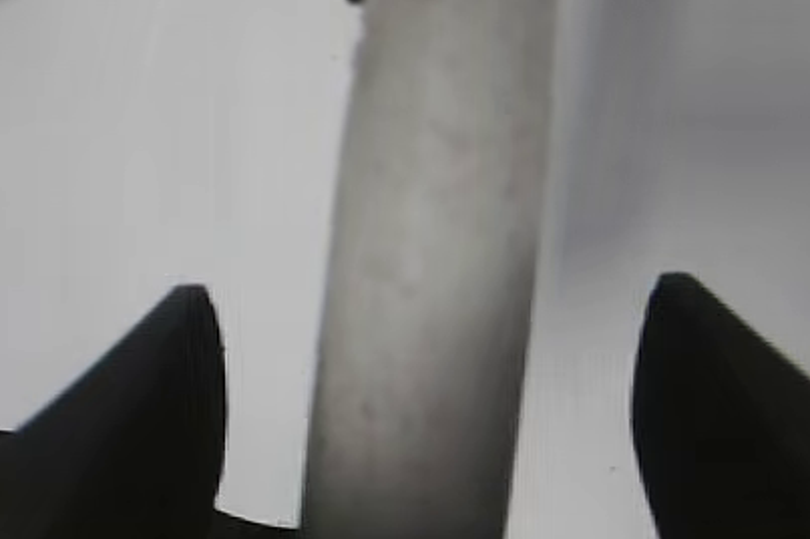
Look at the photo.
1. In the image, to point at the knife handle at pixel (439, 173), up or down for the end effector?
up
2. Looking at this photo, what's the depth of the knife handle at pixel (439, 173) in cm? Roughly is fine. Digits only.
8
